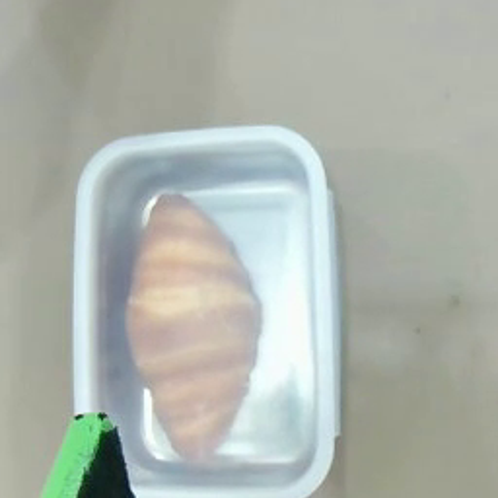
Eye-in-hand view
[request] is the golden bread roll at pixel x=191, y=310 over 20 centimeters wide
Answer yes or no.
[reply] No.
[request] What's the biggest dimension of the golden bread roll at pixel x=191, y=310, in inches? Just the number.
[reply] 5.5
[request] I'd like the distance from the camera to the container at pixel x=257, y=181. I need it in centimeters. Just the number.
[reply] 40.2
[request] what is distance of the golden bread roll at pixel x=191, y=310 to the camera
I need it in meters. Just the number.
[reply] 0.358
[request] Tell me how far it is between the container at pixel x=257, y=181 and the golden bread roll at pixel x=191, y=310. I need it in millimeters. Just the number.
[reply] 88
